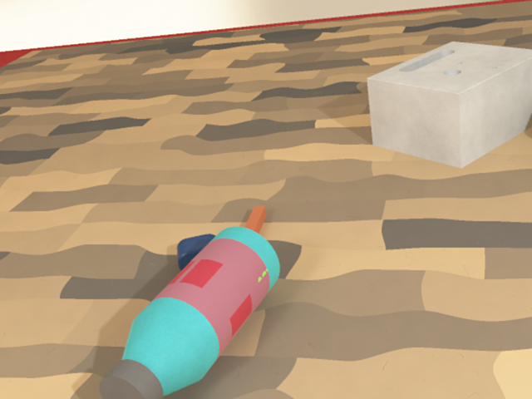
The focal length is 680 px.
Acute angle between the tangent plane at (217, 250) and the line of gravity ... 90°
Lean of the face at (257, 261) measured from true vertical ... 33°
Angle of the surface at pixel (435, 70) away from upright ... 90°
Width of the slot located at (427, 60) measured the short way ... 1.6 centimetres
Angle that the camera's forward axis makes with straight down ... 64°
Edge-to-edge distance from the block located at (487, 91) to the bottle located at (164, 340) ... 21.7 centimetres
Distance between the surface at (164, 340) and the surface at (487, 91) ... 35.9 centimetres
